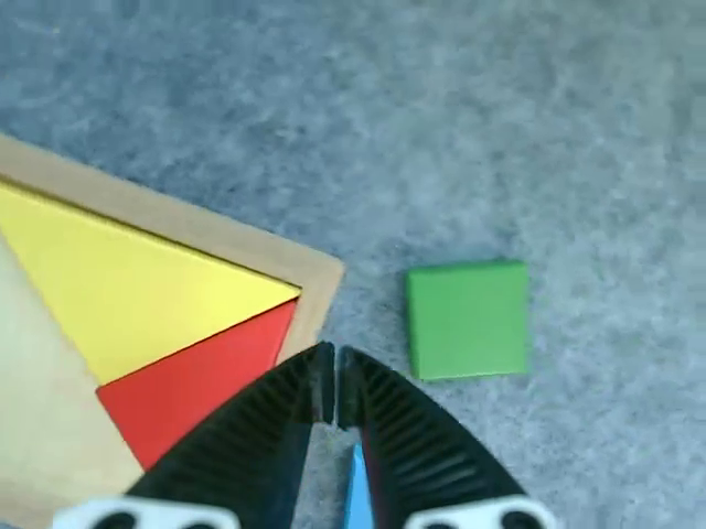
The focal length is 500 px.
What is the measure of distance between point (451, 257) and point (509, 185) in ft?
0.09

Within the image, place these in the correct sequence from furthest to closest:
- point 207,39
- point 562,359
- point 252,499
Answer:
point 562,359, point 207,39, point 252,499

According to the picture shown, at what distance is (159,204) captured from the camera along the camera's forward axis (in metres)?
0.15

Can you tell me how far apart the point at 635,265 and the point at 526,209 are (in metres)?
0.04

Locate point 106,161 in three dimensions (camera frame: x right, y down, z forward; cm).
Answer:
(-7.9, -3.2, 15.2)

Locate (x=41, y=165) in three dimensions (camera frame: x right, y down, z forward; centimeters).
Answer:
(-9.3, -2.9, 14.4)

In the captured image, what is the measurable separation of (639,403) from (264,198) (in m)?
0.14

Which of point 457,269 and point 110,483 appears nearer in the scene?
point 457,269

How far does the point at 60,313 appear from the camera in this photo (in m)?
0.15

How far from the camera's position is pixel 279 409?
10.0 centimetres

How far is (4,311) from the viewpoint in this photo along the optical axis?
0.16 meters

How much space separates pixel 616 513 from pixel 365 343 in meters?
0.11

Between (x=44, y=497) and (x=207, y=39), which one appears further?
(x=44, y=497)

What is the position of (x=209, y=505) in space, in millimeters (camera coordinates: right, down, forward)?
(-24, 37, 76)

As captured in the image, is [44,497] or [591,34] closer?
[591,34]

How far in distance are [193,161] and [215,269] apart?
34 millimetres

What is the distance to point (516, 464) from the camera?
0.570 ft

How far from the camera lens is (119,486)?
175 millimetres

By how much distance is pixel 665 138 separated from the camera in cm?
15.2

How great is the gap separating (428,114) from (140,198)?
89 mm

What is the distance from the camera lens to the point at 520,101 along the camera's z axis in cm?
15.0

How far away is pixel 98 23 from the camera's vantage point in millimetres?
144

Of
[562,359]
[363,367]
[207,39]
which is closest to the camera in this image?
[363,367]
